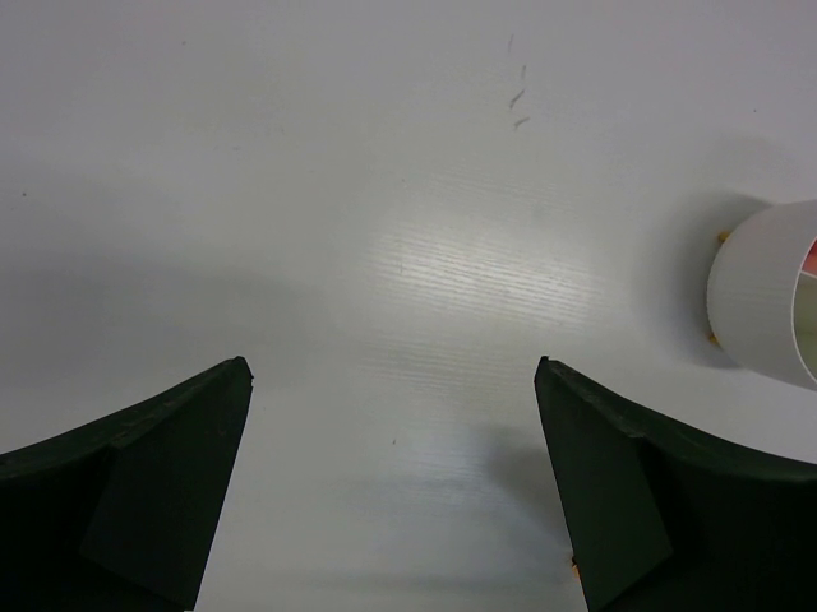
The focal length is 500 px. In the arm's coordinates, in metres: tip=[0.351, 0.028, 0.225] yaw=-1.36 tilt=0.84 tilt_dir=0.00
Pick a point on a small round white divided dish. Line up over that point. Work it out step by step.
Small round white divided dish: at (761, 296)
Where the gripper would land: (334, 317)
Error right in the image ≈ 0.308 m
Error up in the image ≈ 0.012 m
Image right, in the arm's axes = (cos(yaw), sin(yaw)) = (cos(-1.36), sin(-1.36)) = (0.209, -0.978)
Image up, in the arm's axes = (-sin(yaw), cos(yaw)) = (0.978, 0.209)
Move = error right · image right + error up · image up = 0.308 · (0.209, -0.978) + 0.012 · (0.978, 0.209) = (0.076, -0.299) m
Target = tip + move = (0.351, 0.028) + (0.076, -0.299) = (0.427, -0.271) m
Length of the move = √(0.076² + (-0.299)²) = 0.309 m
Lined up already (within 0.02 m)? 0.309 ≥ 0.02, so no
